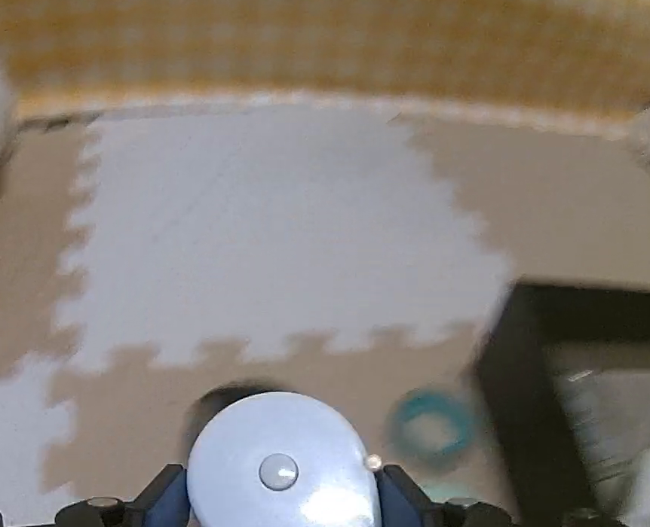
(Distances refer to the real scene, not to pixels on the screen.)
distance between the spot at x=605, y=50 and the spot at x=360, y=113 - 28.8 cm
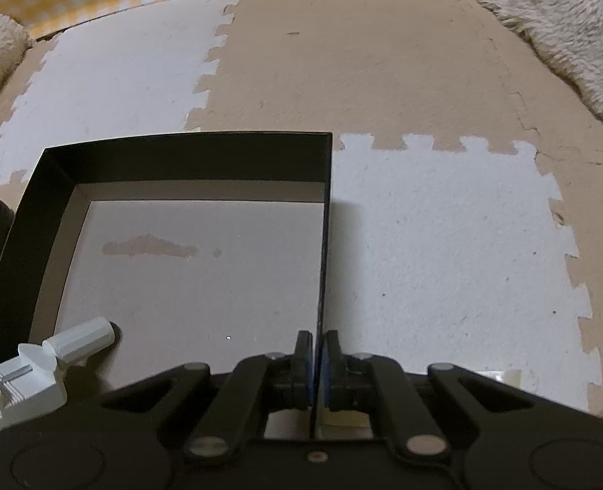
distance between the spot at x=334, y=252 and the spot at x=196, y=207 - 10.0 cm
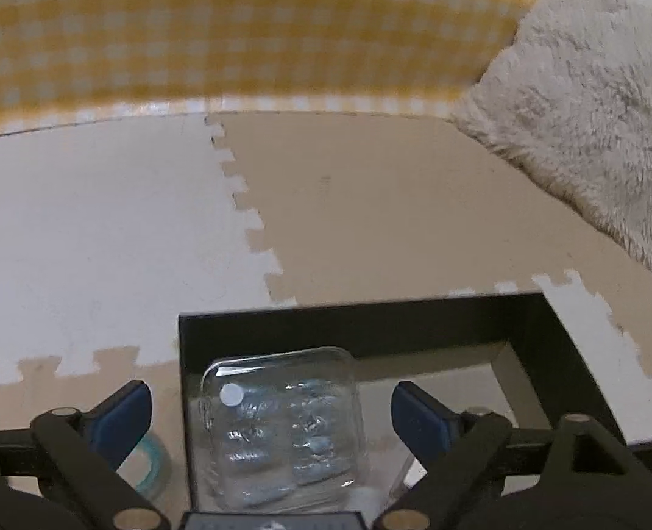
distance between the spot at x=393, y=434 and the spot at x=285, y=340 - 8.2 cm
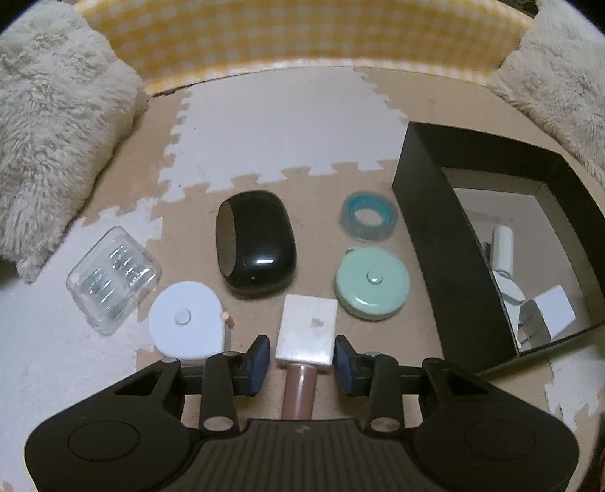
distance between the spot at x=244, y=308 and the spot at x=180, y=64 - 43.8 cm
